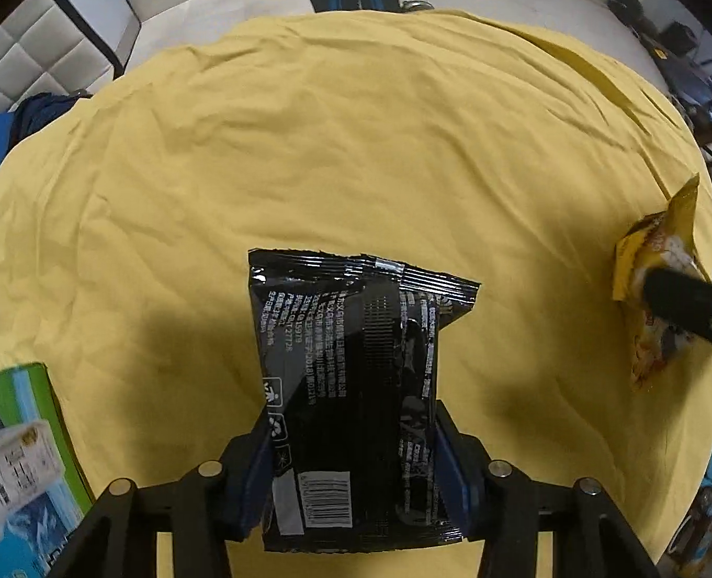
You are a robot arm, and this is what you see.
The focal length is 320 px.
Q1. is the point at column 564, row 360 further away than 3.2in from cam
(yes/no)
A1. yes

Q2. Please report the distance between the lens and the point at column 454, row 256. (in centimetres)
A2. Looks like 12.1cm.

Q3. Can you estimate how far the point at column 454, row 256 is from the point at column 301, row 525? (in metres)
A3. Roughly 0.112m in a straight line.

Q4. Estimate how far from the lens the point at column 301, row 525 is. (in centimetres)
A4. Approximately 8.3cm.

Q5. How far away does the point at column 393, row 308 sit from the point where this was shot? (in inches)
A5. The depth is 3.6in.

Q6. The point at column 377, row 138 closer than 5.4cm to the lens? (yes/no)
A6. no

